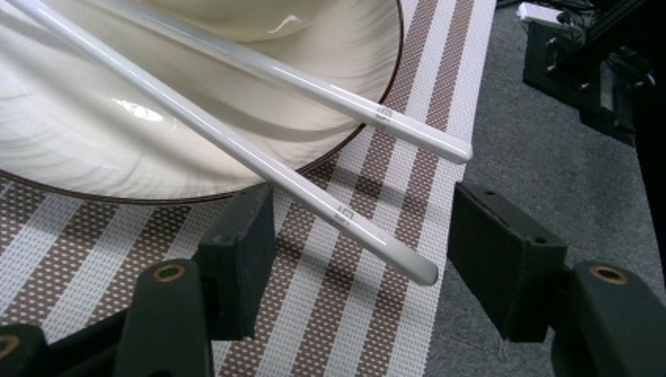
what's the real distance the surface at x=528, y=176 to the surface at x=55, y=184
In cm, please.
108.4 centimetres.
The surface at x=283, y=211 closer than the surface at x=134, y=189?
No.
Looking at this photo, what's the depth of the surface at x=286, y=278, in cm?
12.7 centimetres.
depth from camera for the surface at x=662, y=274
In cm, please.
97.2 centimetres.
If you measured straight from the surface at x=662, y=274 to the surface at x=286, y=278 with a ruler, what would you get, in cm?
129.9 centimetres.
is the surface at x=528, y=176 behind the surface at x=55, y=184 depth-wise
Yes.
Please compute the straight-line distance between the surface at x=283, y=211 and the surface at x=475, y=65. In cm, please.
14.0 centimetres.
